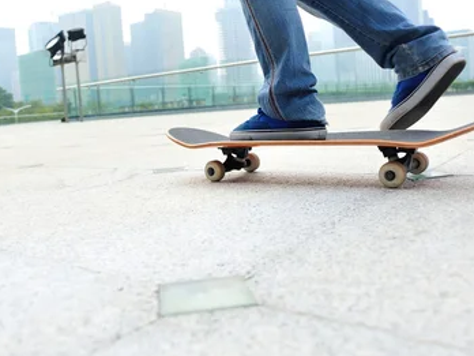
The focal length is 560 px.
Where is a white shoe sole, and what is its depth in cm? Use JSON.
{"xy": [279, 134], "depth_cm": 148.3}
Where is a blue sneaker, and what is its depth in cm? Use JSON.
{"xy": [277, 130], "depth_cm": 148.7}
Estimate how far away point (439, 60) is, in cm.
140.4
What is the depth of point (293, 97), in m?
1.46
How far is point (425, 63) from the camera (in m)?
1.42
